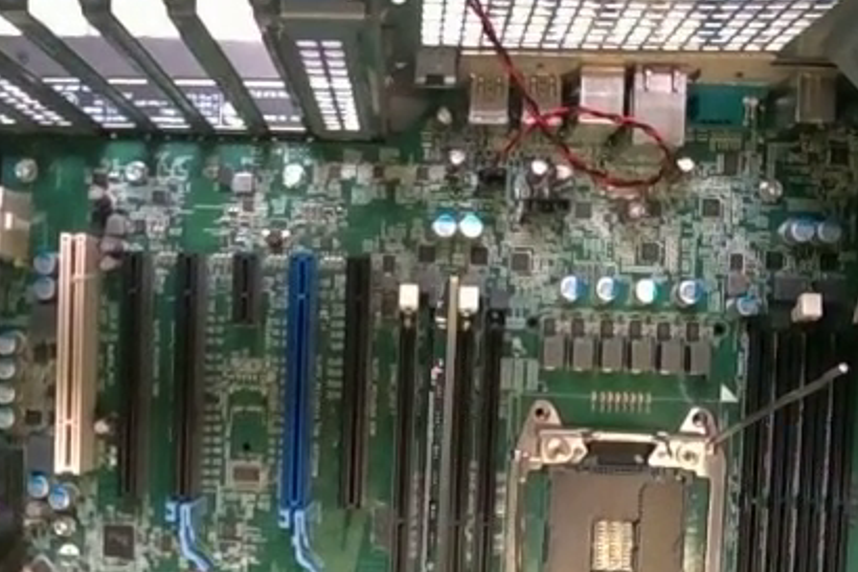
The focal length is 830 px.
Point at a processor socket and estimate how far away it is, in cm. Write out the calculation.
Pixel: (616, 541)
Edge pixels: (506, 540), (721, 551)
Apparent span = √((721 - 506)² + (551 - 540)²) = 215 px
Real span ≈ 7.8 cm
Distance = focal length × real span / apparent span = 830 × 7.8 / 215 = 30.1 cm
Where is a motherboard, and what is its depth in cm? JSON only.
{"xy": [237, 229], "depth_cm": 30.4}
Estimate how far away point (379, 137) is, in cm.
29.5
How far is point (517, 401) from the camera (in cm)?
30.1
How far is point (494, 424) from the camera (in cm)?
29.6
